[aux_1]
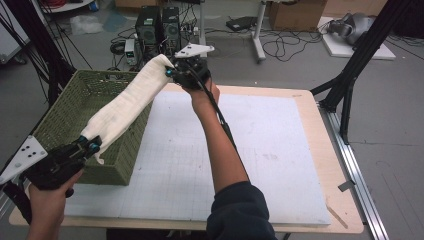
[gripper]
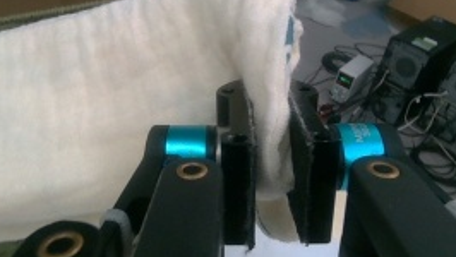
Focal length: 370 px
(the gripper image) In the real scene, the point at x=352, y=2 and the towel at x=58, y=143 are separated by 283 centimetres, point to point.
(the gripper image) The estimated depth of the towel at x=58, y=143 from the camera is 16 centimetres.
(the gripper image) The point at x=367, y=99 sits 163 centimetres from the camera.
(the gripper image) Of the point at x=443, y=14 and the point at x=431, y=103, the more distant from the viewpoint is the point at x=443, y=14.
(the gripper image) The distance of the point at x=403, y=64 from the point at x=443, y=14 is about 105 centimetres.
